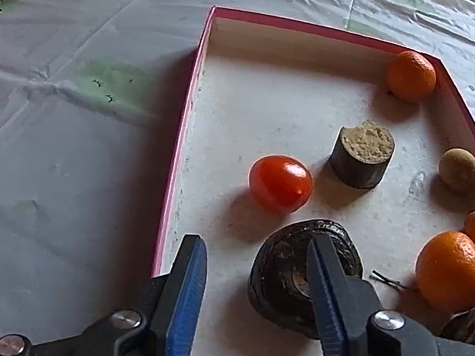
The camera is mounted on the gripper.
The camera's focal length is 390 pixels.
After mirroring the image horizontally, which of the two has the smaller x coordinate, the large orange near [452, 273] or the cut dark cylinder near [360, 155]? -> the large orange
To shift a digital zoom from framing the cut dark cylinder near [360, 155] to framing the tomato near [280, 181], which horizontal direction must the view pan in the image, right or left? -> left
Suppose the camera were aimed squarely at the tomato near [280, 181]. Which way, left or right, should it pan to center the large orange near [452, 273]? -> right
